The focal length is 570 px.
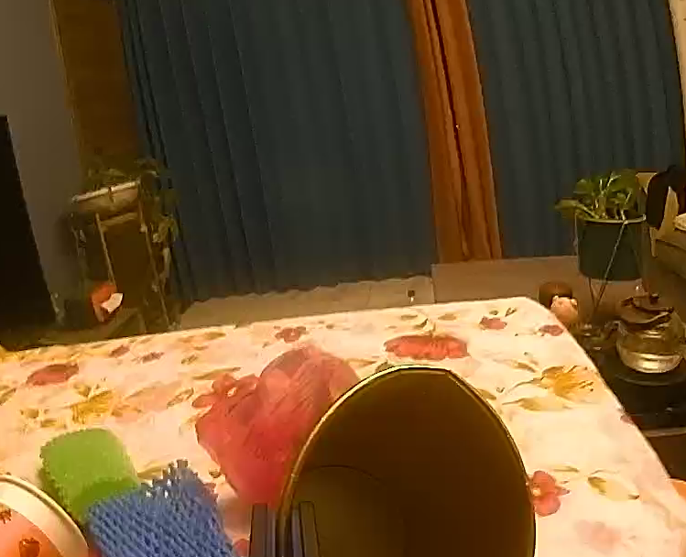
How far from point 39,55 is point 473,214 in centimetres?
244.2

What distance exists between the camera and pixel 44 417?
1.611ft

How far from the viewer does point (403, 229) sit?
3312mm

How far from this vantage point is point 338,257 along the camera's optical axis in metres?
3.38

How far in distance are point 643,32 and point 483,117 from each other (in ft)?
3.94

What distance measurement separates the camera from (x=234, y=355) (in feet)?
1.88

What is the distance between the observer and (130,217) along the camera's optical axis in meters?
2.27

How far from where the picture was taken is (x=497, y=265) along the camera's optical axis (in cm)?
198.3

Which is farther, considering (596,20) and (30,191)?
(596,20)

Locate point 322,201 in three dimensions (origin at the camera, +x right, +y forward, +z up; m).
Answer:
(-0.112, 3.312, 0.456)

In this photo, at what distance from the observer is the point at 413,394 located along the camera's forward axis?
143 millimetres

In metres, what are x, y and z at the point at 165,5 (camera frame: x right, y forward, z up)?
(-1.012, 3.071, 1.715)

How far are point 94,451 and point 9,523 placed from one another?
13.6 centimetres

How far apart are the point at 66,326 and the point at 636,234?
1.92m

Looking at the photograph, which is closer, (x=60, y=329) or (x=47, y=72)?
(x=60, y=329)

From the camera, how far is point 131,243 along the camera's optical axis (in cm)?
228.2

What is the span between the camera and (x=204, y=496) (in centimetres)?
31.2

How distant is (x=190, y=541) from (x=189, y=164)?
325.4 cm

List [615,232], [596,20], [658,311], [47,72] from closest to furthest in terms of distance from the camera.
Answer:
[658,311], [615,232], [47,72], [596,20]

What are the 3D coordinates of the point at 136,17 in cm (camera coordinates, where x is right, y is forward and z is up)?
(-120.6, 309.6, 167.4)

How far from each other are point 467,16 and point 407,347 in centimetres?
297.3

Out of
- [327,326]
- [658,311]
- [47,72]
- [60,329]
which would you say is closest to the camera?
[327,326]

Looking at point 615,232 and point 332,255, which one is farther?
point 332,255
